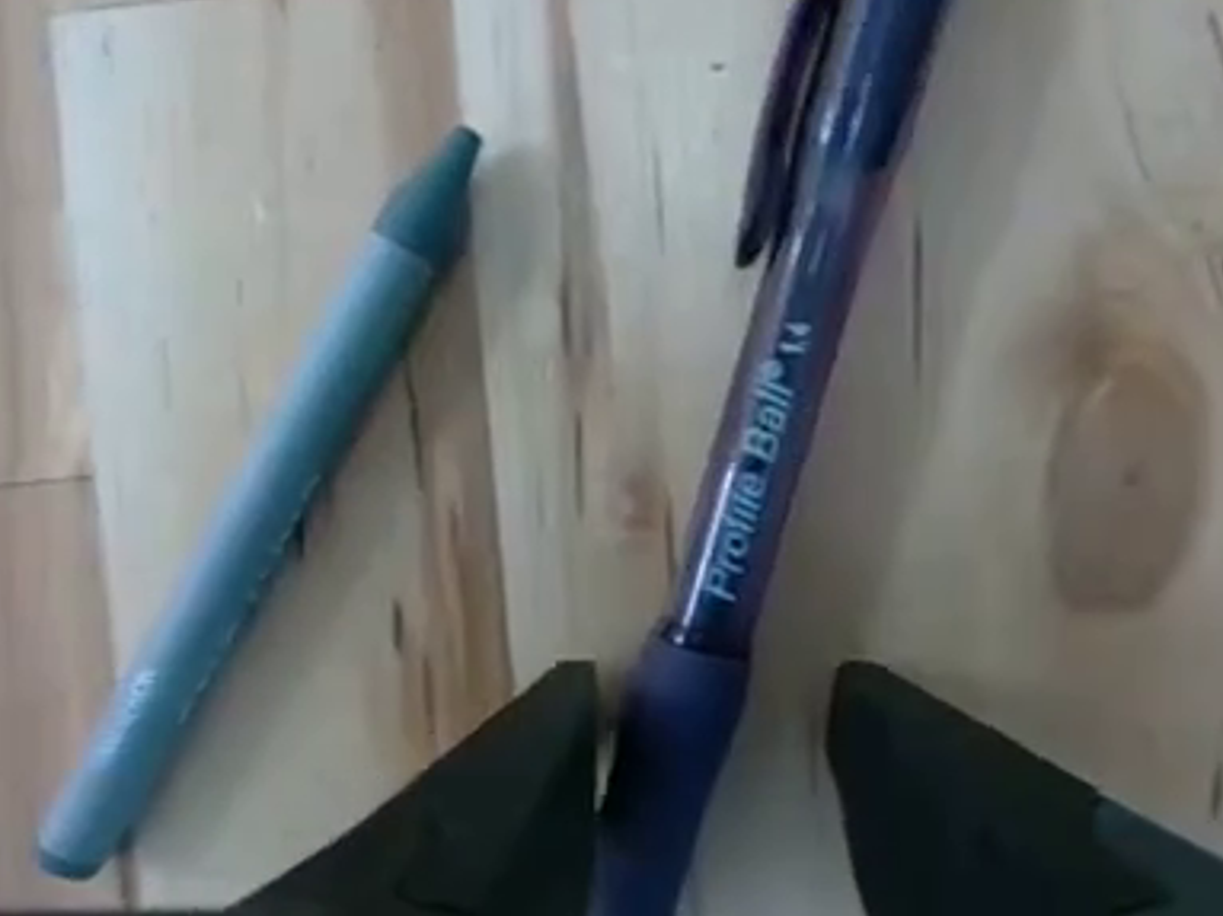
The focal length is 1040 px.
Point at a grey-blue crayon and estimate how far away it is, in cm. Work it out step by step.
Position in the image: (416, 244)
Endpoints: (57, 876), (475, 136)
Span in the image = √((475 − 57)² + (876 − 136)²) = 850 px
Real span ≈ 8.6 cm
Distance from the camera = focal length × real span / span in the image = 1040 × 8.6 / 850 = 10.5 cm
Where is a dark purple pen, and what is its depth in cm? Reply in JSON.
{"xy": [870, 65], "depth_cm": 9.3}
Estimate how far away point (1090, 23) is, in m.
0.098
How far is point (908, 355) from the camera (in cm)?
10.1
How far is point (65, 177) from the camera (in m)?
0.106
